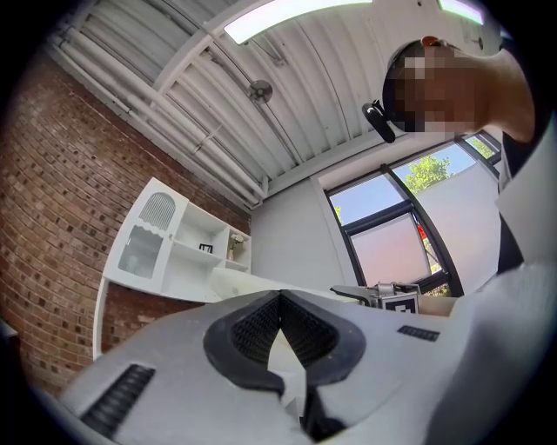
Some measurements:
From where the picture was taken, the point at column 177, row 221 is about 77 cm away.
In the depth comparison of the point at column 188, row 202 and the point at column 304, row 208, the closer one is the point at column 188, row 202.
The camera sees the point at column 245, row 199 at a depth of 187 cm.
